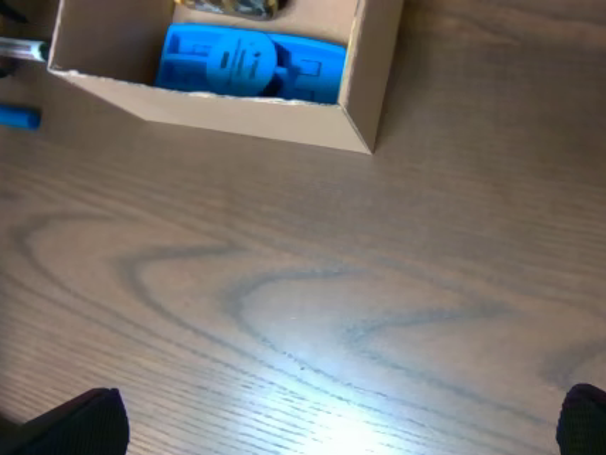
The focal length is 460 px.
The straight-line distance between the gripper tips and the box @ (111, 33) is 33.2 cm.
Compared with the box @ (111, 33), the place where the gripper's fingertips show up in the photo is lower.
